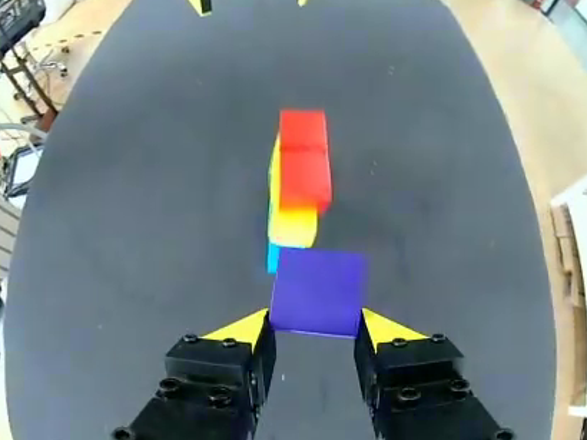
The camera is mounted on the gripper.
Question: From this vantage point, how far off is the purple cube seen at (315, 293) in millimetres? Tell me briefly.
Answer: Maybe 96mm.

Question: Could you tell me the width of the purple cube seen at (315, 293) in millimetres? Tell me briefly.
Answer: The purple cube seen at (315, 293): about 30mm.

